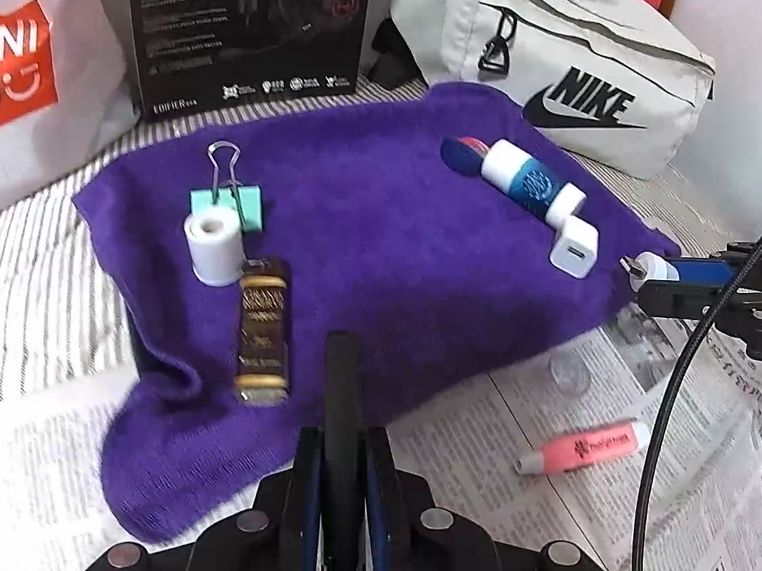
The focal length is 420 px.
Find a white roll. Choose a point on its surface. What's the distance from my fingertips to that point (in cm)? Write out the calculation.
Where the fingertips would meet: pixel (339, 441), depth ≈ 13.1 cm
White roll: pixel (213, 231), depth ≈ 20.5 cm
Ahead = object depth - fingertip depth = 20.5 - 13.1 = 7.4 cm
Right of the fingertips ≈ -6.6 cm
Down from the fingertips ≈ -8.8 cm
Total distance = √(ahead² + right² + down²) = √(7.4² + (-6.6)² + (-8.8)²) = 13.3 cm
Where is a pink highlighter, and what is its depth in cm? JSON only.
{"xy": [582, 448], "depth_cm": 17.0}
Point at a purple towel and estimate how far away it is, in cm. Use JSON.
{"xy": [405, 253], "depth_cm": 23.9}
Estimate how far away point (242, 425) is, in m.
0.14
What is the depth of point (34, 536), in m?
0.13
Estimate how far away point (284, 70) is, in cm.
32.5
